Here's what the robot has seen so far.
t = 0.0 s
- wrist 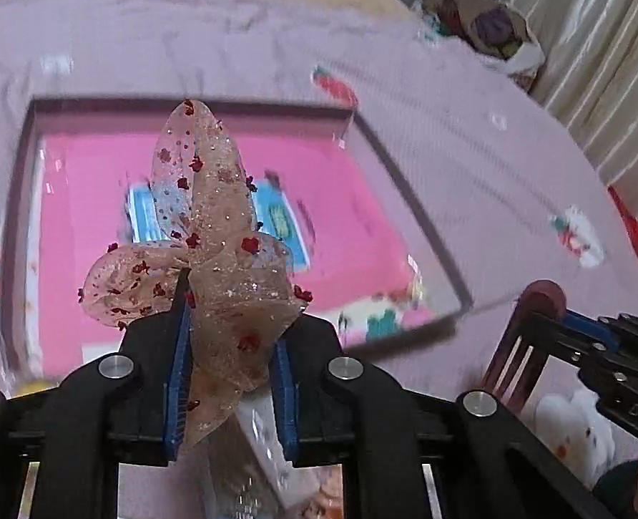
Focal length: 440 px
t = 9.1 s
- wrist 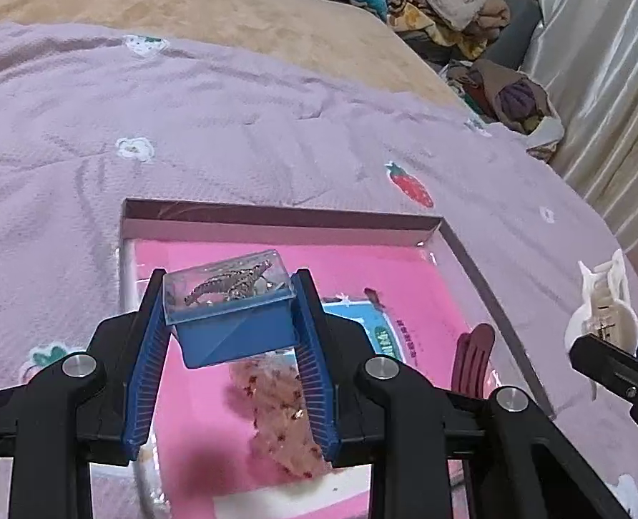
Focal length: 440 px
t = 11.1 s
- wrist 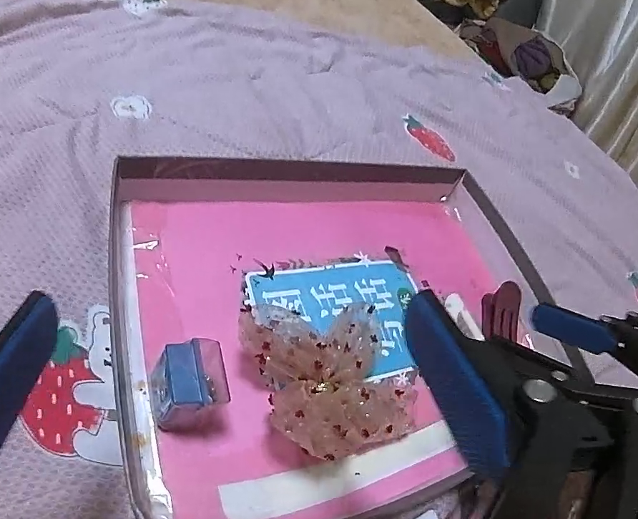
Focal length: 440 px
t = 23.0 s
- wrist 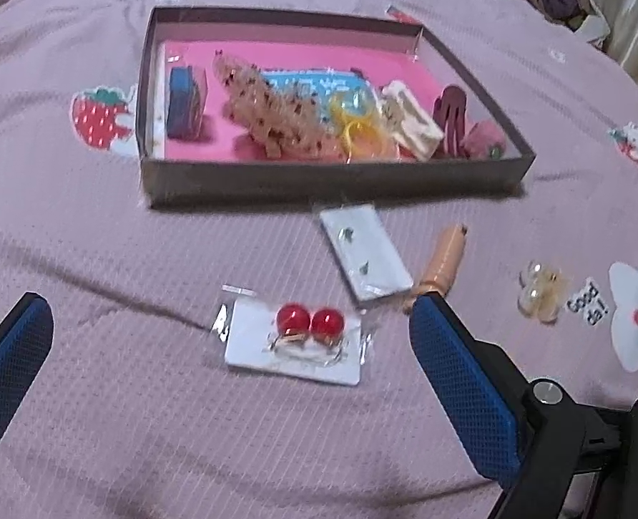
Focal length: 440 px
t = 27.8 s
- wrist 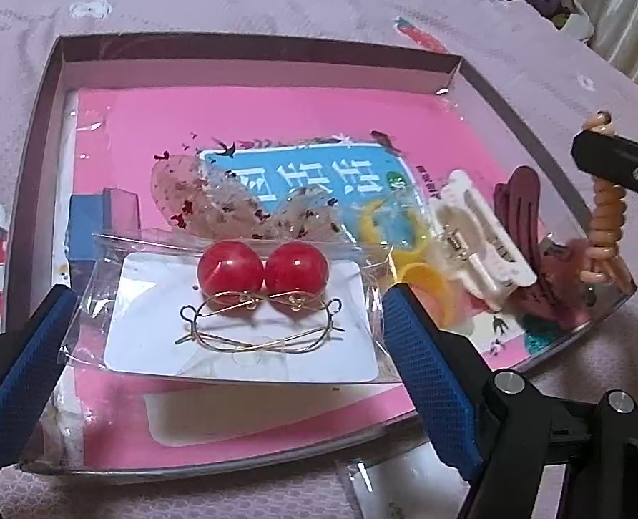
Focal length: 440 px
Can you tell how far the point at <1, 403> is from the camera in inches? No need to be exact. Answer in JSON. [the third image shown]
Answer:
{"result_in": 3}
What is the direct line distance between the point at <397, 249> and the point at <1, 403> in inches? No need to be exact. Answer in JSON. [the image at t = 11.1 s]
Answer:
{"result_in": 12}
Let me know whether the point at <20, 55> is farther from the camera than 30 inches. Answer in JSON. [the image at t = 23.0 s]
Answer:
{"result": false}
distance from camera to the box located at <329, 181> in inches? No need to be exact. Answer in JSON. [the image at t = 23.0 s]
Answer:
{"result_in": 11}
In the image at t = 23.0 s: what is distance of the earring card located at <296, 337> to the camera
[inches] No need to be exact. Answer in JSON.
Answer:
{"result_in": 9}
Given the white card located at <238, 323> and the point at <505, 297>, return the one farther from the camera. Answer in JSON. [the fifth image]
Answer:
{"result": "point at <505, 297>"}
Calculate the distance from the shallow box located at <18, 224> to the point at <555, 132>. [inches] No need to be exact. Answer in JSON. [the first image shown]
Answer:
{"result_in": 29}
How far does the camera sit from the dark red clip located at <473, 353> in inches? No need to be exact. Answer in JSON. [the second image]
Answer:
{"result_in": 14}
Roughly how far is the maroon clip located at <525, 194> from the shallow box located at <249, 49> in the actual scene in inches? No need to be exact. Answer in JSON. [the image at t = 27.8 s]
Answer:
{"result_in": 8}
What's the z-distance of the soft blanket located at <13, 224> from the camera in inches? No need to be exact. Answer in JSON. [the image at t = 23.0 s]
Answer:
{"result_in": 9}
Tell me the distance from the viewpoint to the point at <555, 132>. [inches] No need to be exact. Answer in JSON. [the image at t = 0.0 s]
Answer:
{"result_in": 25}
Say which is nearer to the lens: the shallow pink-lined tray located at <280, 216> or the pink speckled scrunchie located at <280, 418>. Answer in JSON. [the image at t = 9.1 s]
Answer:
{"result": "pink speckled scrunchie"}
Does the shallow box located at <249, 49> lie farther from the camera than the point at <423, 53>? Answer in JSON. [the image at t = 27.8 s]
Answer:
{"result": false}
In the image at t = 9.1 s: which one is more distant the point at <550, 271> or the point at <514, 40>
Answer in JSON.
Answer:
{"result": "point at <514, 40>"}
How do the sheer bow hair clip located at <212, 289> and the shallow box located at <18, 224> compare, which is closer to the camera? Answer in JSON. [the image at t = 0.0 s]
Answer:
{"result": "sheer bow hair clip"}
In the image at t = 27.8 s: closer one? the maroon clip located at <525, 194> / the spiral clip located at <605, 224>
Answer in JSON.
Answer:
{"result": "spiral clip"}
